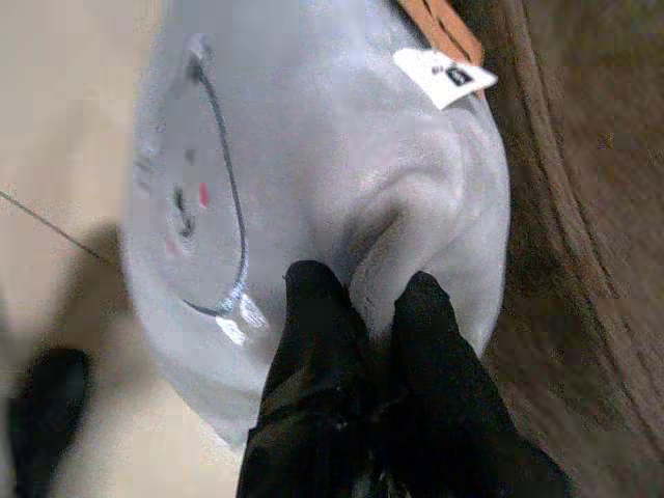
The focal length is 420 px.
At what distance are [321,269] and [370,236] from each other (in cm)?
1.3

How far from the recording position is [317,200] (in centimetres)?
8.9

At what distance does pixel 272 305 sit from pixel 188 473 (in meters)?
0.486

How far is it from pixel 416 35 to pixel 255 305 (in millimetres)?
88

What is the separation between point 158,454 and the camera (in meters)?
0.505

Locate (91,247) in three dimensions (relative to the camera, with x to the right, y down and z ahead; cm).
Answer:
(-30.7, 0.4, 53.5)

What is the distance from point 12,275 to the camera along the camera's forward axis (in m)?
0.519

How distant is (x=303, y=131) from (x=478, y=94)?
5.3cm

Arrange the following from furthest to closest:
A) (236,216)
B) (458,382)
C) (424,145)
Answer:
(236,216)
(424,145)
(458,382)

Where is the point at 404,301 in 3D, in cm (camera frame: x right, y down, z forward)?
(1.3, 1.0, 7.4)

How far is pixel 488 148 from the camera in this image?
112mm

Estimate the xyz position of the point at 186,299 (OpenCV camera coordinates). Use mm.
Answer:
(-54, 21, 156)

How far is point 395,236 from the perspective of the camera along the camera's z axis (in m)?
0.077

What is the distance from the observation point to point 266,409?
0.199ft

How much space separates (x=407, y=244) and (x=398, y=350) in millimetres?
19

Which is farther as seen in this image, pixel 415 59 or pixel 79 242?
pixel 79 242

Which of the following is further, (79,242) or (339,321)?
(79,242)

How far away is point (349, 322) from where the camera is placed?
0.230ft

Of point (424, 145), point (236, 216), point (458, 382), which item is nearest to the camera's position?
point (458, 382)

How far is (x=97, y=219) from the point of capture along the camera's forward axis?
1.781 ft

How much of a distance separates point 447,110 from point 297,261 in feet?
0.171

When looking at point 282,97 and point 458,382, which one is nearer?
point 458,382

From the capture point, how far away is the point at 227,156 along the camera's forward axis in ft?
0.397
